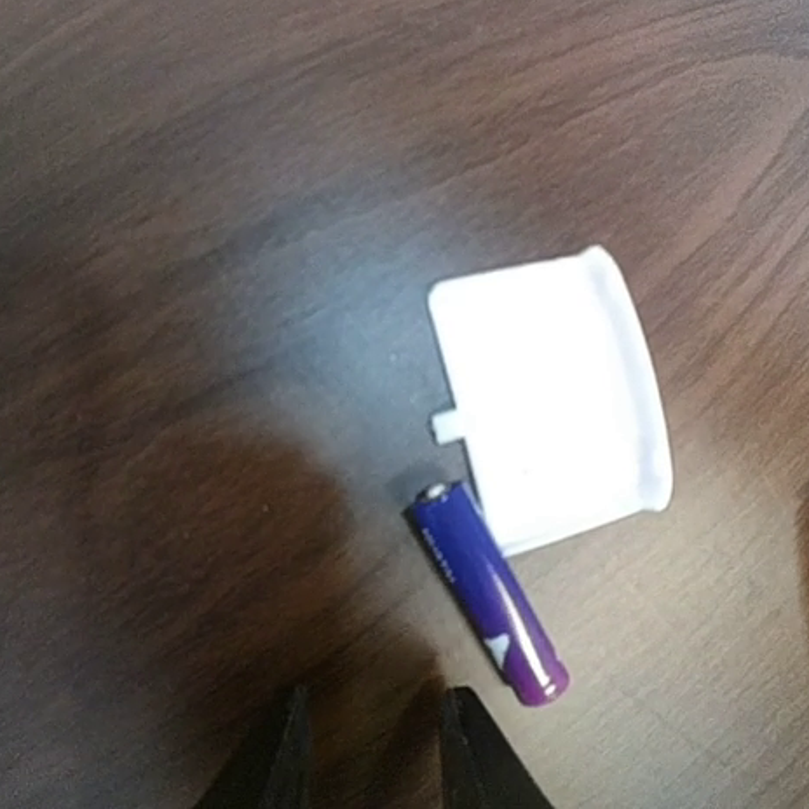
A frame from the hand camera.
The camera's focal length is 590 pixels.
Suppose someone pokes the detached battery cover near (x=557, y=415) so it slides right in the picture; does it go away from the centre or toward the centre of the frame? Away from the centre
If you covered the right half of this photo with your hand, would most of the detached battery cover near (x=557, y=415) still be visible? No
